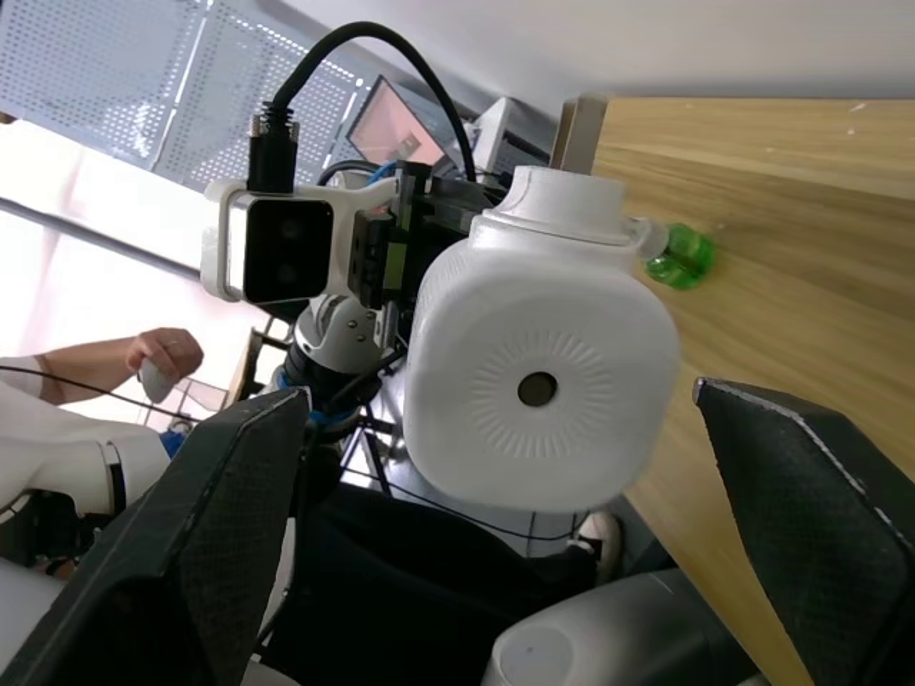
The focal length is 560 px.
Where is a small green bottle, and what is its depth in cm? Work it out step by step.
Location: (684, 263)
Edge pixels: (666, 283), (698, 232)
Size in pixels = √((698 − 666)² + (283 − 232)²) = 60 px
Actual size ≈ 4.2 cm
Distance = focal length × actual size / size in pixels = 560 × 4.2 / 60 = 39.2 cm
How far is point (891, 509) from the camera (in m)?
0.060
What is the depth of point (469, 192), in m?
0.214
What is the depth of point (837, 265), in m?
0.314
